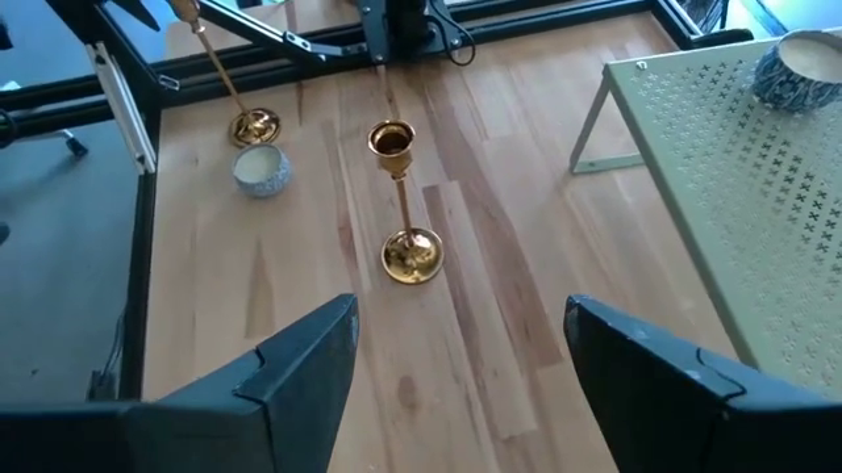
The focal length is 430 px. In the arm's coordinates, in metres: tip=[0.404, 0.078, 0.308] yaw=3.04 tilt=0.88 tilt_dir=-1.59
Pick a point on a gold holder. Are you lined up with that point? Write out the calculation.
Gold holder: pixel (413, 250)
Spot straight below the gripper: (477, 431)
Offset right in the image ≈ -0.058 m
Offset up in the image ≈ 0.177 m
Image right, in the arm's axes = (cos(yaw), sin(yaw)) = (cos(3.04), sin(3.04)) = (-0.995, 0.101)
Image up, in the arm's axes = (-sin(yaw), cos(yaw)) = (-0.101, -0.995)
Move = offset right · image right + offset up · image up = -0.058 · (-0.995, 0.101) + 0.177 · (-0.101, -0.995) = (0.040, -0.182) m
Target = tip + move = (0.404, 0.078) + (0.040, -0.182) = (0.444, -0.104) m
Distance to move = √(0.040² + (-0.182)²) = 0.186 m
Lined up (within 0.02 m)? 0.186 ≥ 0.02, so no
